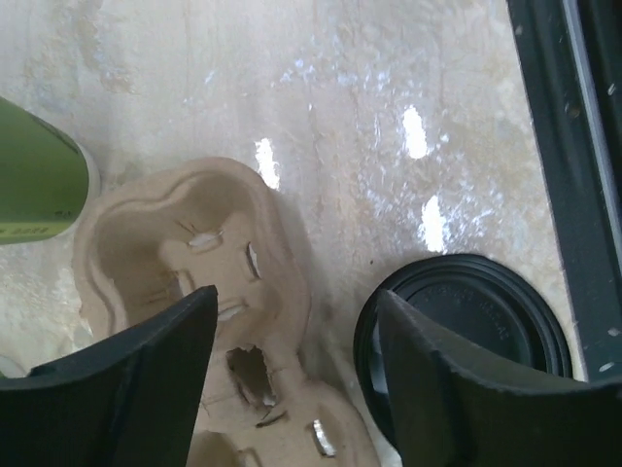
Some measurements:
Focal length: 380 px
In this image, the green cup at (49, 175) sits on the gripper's left.
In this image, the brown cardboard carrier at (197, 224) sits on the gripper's left.
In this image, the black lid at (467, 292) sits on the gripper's right.
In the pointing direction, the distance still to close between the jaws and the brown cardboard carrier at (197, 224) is 6.3 cm.
